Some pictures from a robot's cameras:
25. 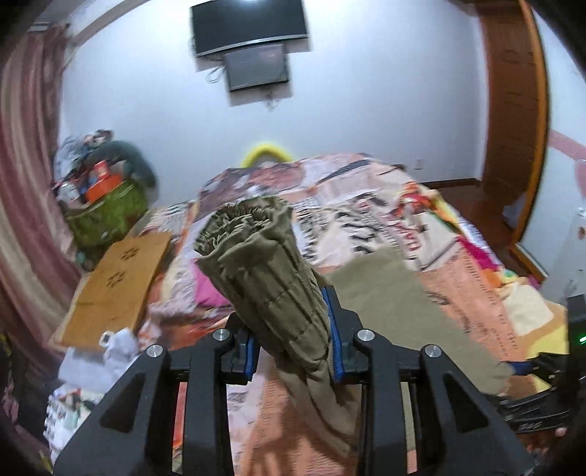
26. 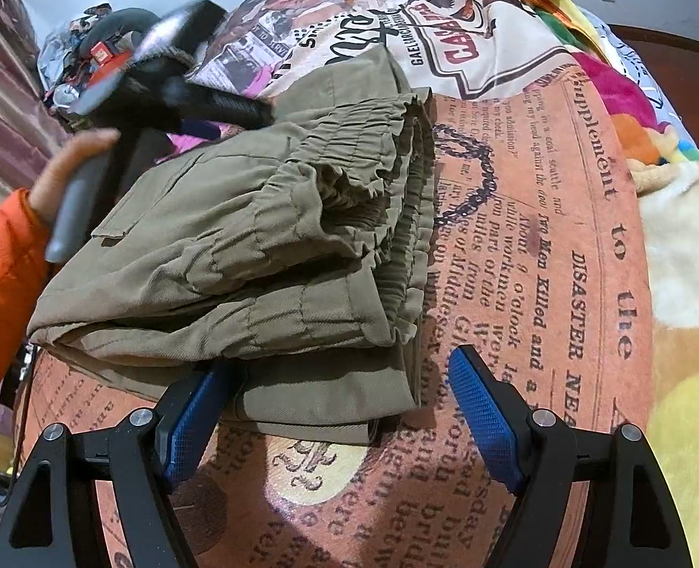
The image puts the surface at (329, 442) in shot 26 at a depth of 100 mm.
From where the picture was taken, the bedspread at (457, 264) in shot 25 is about 387 mm away.
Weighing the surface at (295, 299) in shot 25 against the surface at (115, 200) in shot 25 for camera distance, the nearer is the surface at (295, 299) in shot 25.
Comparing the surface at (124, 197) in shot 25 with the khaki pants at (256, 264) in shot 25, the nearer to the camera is the khaki pants at (256, 264) in shot 25.
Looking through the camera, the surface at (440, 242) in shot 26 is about 161 mm away.
